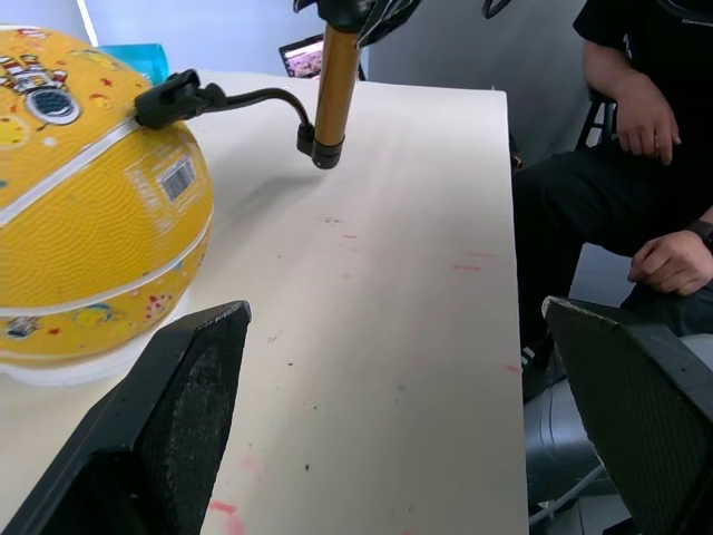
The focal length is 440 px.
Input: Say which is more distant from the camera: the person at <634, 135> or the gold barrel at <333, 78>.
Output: The person
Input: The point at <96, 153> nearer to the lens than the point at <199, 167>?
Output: Yes
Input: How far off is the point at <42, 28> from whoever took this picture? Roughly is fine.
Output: 211 millimetres
